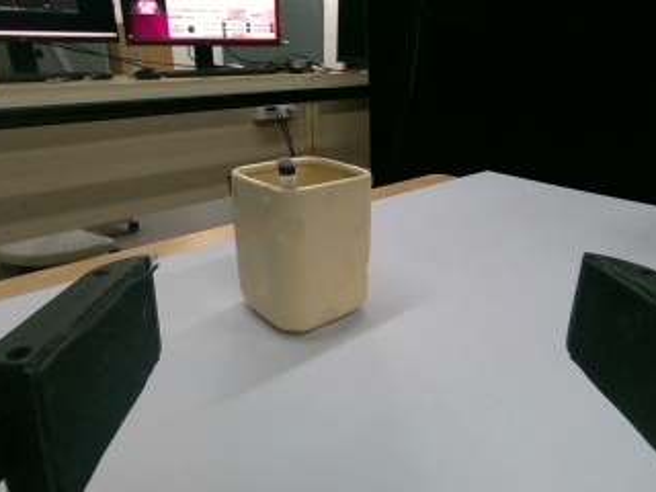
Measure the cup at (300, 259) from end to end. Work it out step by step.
Real size ≈ 13.6 cm
Endpoints: (300, 158), (300, 331)
Size in pixels = 331 - 158 = 173 px
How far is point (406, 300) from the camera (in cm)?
36.6
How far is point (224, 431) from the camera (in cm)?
23.9
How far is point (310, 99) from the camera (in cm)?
135.8
